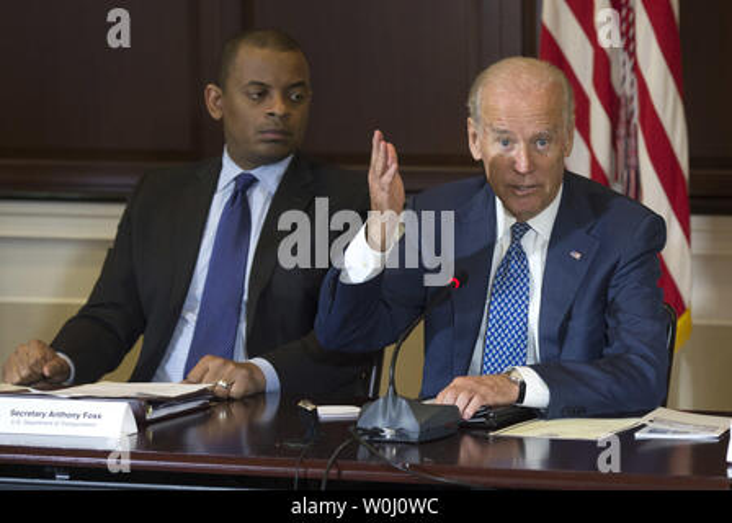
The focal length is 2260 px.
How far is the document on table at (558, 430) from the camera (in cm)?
418.7
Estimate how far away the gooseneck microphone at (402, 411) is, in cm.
402.7
